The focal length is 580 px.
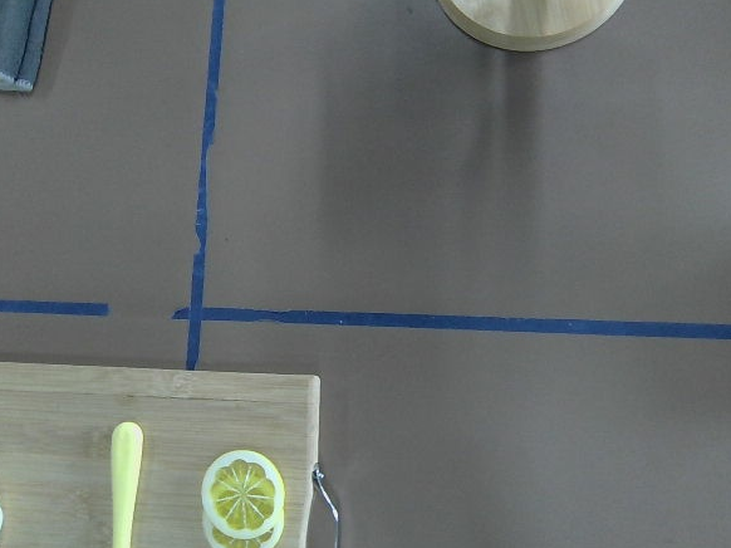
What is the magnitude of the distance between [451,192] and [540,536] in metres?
0.245

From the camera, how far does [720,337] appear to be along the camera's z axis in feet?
1.265

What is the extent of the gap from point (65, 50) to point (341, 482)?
41.3 centimetres

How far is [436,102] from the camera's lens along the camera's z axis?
16.99 inches

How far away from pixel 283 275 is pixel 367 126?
0.130 meters

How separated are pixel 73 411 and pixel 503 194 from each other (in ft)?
1.167

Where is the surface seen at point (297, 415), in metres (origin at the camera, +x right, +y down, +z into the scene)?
(-0.048, 0.100, 0.411)

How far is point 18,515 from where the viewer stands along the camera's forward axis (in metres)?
0.437

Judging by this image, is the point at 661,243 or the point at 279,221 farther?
the point at 279,221

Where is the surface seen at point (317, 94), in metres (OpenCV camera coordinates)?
(-0.037, -0.138, 0.447)

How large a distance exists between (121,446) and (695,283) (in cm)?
41.6

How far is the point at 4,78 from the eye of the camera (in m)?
0.477

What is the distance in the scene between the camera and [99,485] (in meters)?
0.428

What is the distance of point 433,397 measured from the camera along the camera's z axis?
0.412m

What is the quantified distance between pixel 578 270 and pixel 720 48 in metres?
0.187

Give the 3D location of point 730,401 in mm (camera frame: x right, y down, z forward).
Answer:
(242, 85, 381)

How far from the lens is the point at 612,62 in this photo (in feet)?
1.357

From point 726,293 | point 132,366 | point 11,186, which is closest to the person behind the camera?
point 726,293

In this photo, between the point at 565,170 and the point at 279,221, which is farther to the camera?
the point at 279,221

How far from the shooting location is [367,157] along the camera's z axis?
0.436m

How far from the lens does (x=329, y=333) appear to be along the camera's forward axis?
16.86 inches

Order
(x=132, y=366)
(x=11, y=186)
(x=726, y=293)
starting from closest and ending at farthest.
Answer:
(x=726, y=293) < (x=132, y=366) < (x=11, y=186)

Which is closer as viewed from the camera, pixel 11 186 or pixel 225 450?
pixel 225 450
